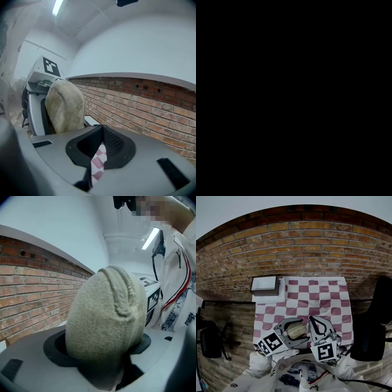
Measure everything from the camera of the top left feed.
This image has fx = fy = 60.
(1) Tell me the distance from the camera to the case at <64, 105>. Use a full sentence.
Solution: The estimated depth of the case at <64, 105> from the camera is 7.0 cm.
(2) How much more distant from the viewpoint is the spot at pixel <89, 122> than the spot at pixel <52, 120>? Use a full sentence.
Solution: The depth of the spot at pixel <89, 122> minus the depth of the spot at pixel <52, 120> comes out to 40.1 cm.
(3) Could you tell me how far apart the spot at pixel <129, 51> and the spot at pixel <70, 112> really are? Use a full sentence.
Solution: The real-world distance between the spot at pixel <129, 51> and the spot at pixel <70, 112> is approximately 66.1 cm.
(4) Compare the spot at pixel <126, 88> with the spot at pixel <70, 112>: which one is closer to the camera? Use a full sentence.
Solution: Depth-wise, of the spot at pixel <126, 88> and the spot at pixel <70, 112>, the nearer is the spot at pixel <70, 112>.
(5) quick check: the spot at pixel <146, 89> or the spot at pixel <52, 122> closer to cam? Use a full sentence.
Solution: Comparing how far the spot at pixel <146, 89> and the spot at pixel <52, 122> are from the camera, the nearer is the spot at pixel <52, 122>.
